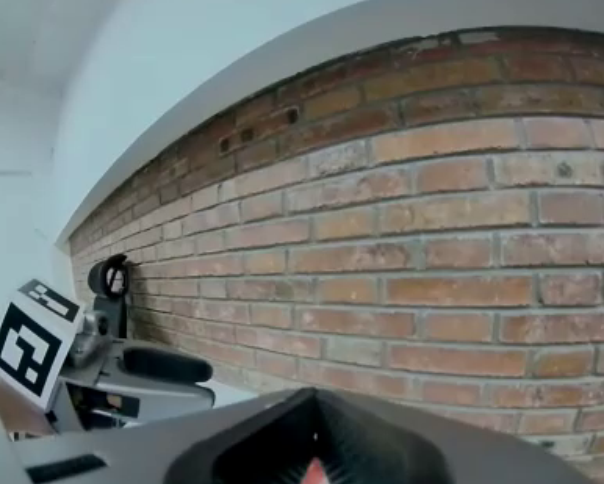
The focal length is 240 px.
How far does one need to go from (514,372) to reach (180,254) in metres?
0.798

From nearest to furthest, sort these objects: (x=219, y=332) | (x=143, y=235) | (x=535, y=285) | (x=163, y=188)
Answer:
(x=535, y=285) → (x=219, y=332) → (x=163, y=188) → (x=143, y=235)

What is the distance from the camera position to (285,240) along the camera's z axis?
459 millimetres

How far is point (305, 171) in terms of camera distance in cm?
43.8

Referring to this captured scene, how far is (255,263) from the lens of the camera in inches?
19.70

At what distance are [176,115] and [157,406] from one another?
0.533 m

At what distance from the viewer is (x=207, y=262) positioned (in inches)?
22.98

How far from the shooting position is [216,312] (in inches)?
22.44

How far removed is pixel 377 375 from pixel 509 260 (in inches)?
11.28

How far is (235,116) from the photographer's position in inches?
20.84

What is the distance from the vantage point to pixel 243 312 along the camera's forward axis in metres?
0.522

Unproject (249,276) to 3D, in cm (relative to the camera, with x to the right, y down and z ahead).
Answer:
(-11.6, 7.4, 51.2)

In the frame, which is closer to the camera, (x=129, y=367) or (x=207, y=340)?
(x=129, y=367)

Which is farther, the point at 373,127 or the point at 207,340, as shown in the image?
the point at 207,340

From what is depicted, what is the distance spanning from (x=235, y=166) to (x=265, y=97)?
0.163m

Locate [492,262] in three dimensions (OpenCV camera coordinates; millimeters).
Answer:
(272, 22, 278)

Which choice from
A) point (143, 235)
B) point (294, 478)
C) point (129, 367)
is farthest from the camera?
point (143, 235)

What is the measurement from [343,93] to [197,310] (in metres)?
0.616

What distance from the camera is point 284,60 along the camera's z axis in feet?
1.167

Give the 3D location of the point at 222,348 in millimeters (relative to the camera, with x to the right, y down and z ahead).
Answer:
(-210, 270, 564)

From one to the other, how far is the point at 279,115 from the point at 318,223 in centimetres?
24.2

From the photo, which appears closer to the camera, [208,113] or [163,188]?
[208,113]

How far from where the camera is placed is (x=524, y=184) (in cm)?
25.4
